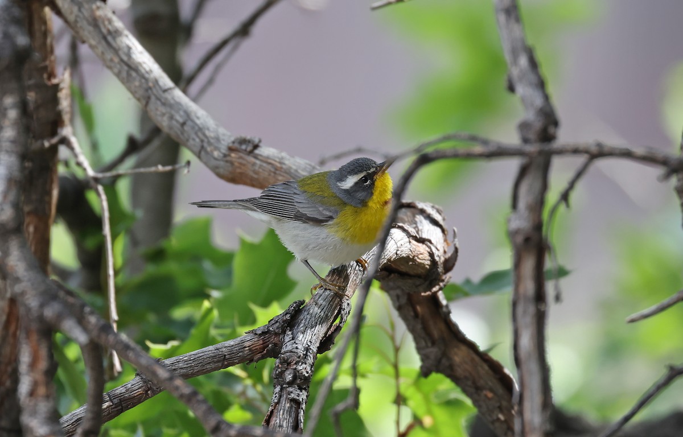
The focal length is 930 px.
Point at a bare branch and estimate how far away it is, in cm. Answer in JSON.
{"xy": [103, 207], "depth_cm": 45.8}
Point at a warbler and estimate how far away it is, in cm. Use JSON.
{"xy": [324, 212], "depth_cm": 53.0}
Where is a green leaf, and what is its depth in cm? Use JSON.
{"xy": [492, 283], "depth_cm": 49.0}
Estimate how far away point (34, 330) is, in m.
0.29
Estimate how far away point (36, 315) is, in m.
0.29
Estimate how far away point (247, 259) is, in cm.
51.6
